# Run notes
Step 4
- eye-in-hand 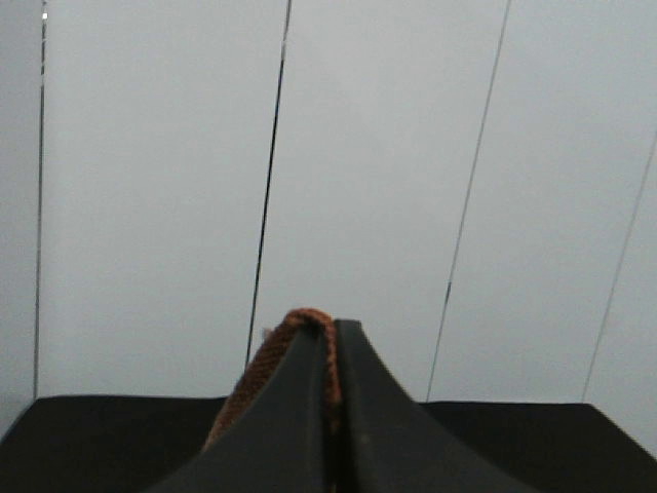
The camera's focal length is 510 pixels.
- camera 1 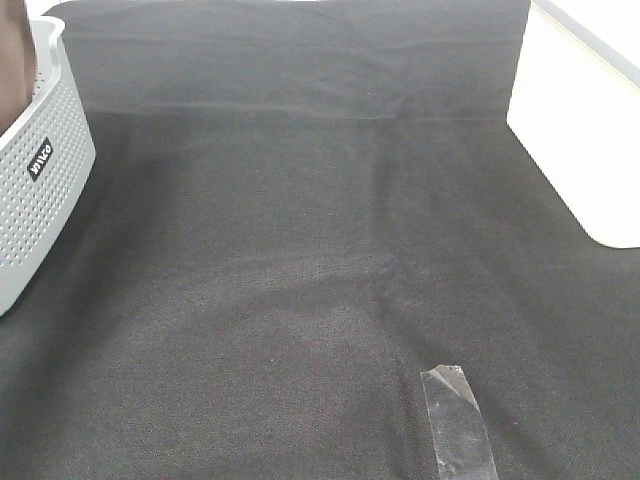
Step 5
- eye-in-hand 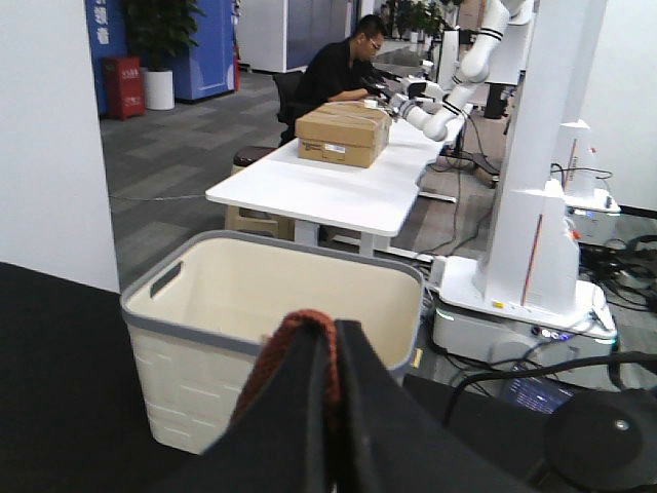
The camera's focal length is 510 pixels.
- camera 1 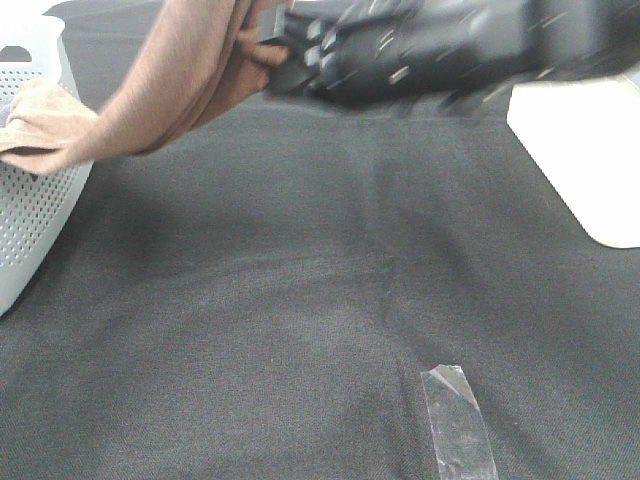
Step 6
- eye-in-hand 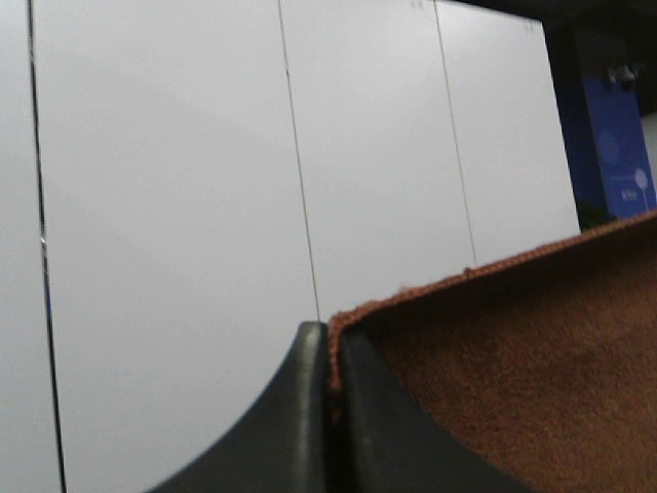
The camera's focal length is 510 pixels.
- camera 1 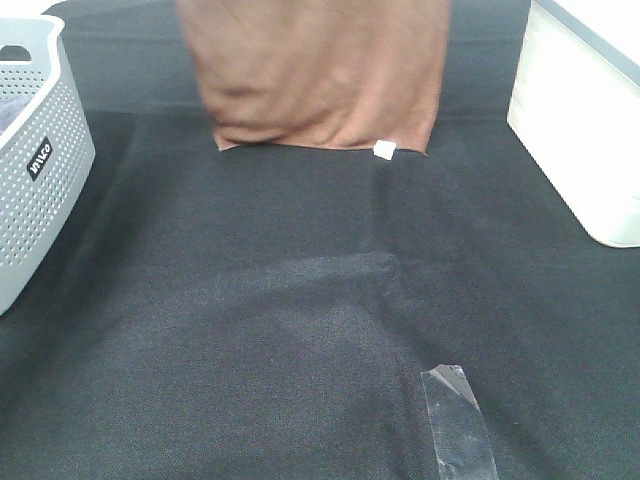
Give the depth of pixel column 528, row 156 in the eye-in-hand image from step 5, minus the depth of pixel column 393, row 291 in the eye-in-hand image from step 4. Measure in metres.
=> 0.800 m.
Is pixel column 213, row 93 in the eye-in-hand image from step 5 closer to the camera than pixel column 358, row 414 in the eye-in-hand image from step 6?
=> No.
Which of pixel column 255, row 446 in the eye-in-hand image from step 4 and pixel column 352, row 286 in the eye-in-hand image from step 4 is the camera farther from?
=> Pixel column 352, row 286 in the eye-in-hand image from step 4.
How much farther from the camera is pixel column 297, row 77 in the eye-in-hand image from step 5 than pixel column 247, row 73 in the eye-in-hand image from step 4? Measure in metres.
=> 2.526 m.
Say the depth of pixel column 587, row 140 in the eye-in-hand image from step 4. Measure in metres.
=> 0.922 m.
